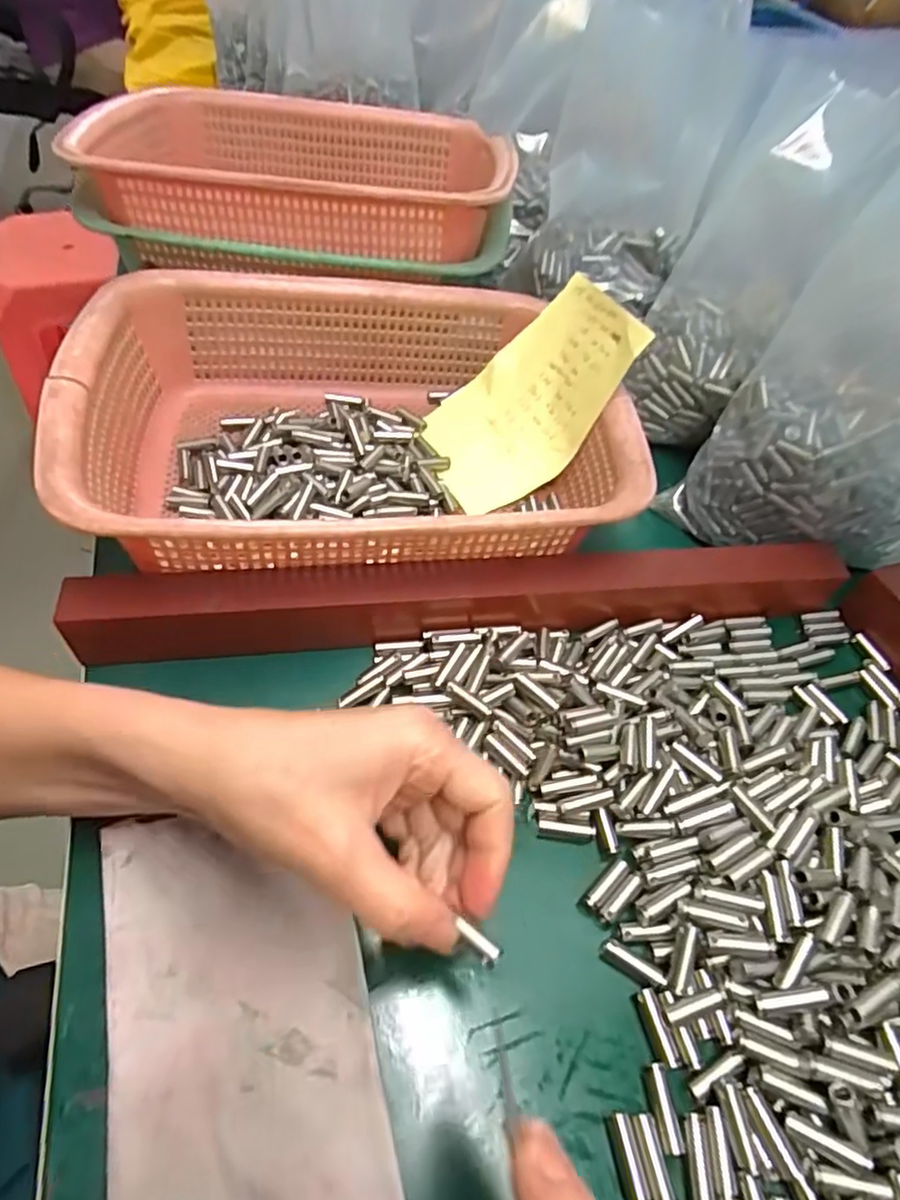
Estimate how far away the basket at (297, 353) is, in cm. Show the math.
Endpoints: (34, 425), (640, 425)
Physical size ≈ 35.1 cm
Size in the image = 640 − 34 = 606 px
Focal length ≈ 630 px
Depth = focal length × physical size ÷ size in the image = 630 × 35.1 ÷ 606 = 36.5 cm
